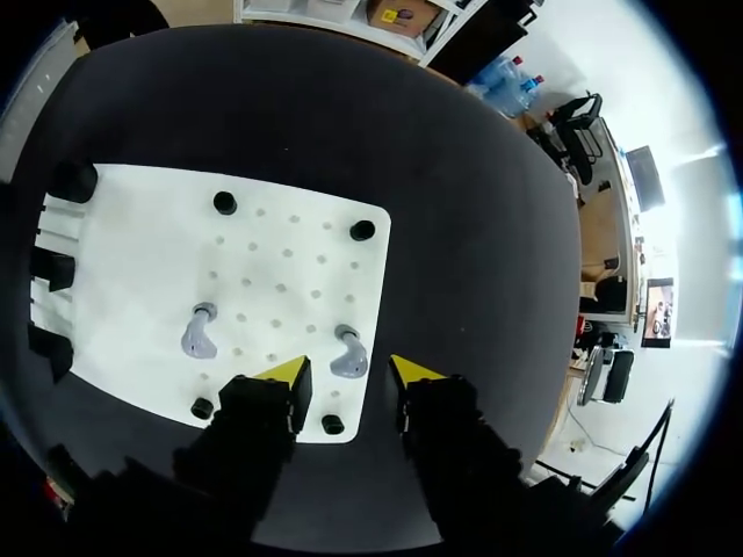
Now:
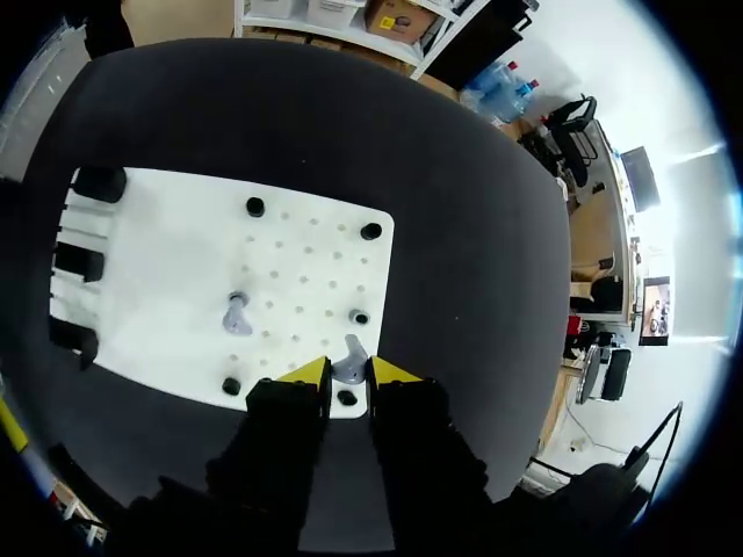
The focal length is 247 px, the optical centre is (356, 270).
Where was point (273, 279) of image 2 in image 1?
[245, 287]
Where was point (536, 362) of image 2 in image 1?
[544, 372]
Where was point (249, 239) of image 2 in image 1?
[218, 240]
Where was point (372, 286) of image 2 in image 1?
[363, 295]
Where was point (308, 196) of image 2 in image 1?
[288, 189]
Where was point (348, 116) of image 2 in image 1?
[339, 99]
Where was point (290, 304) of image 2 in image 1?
[266, 317]
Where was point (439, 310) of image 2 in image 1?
[441, 321]
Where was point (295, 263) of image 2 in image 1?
[271, 269]
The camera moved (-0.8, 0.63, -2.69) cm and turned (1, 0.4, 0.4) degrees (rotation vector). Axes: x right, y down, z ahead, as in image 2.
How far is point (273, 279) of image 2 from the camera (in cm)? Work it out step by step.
Match in image 1: (245, 287)
Lens distortion: too large to triangulate
Depth ≈ 15.1 cm
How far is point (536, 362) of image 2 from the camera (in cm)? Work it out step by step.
Match in image 1: (544, 372)
Lens distortion: too large to triangulate
Depth ≈ 25.1 cm
